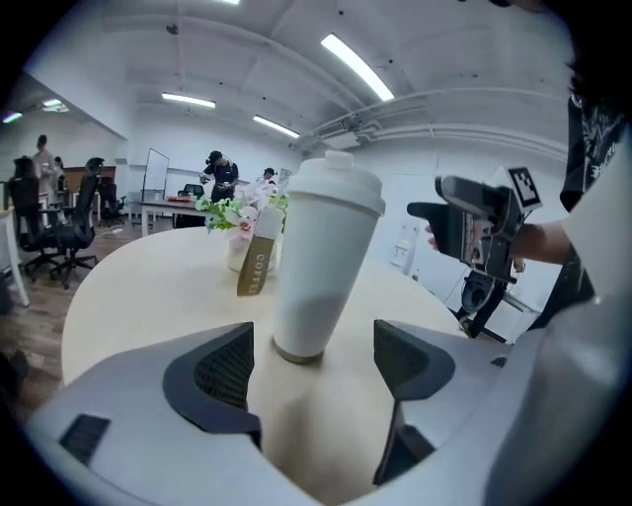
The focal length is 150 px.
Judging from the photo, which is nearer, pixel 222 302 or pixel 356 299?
pixel 222 302

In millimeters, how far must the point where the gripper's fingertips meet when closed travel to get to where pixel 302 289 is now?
31

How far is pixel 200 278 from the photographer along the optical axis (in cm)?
24.9

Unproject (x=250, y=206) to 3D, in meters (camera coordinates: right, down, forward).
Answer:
(-0.113, -0.078, 0.239)

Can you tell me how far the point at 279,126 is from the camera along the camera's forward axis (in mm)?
3116

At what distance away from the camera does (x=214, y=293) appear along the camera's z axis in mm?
223

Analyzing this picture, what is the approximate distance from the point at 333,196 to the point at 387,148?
402.0 centimetres

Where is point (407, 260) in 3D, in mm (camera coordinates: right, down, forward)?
(1645, 160, 2437)

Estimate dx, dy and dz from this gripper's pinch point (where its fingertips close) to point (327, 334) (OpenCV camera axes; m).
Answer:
(0.004, 0.035, 0.037)

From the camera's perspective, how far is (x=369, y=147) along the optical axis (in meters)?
3.246

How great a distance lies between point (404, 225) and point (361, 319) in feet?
9.078

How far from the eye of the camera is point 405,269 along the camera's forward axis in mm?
2489

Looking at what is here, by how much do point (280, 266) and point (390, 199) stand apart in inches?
134.54

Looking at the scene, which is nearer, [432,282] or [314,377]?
[314,377]

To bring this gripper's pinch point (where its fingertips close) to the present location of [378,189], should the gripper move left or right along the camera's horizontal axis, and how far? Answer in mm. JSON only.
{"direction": "right", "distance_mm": 43}

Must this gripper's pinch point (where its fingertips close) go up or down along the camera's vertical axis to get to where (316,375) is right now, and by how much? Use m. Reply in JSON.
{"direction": "down", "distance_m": 0.082}

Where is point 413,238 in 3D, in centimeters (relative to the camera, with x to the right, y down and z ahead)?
(175.3, -23.2, 240.4)

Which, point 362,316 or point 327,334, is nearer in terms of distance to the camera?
point 327,334

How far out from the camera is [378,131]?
2494mm

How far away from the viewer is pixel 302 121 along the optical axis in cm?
345.4

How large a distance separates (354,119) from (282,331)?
4084 mm

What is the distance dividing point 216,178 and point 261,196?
264.8 centimetres

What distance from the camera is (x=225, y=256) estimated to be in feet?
1.233

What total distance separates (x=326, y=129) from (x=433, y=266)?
396.9cm

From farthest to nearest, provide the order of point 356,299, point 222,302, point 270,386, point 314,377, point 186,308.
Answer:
point 356,299, point 222,302, point 186,308, point 314,377, point 270,386

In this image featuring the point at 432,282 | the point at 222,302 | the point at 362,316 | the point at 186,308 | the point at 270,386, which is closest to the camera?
the point at 270,386

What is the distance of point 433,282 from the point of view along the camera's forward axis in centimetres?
224.3
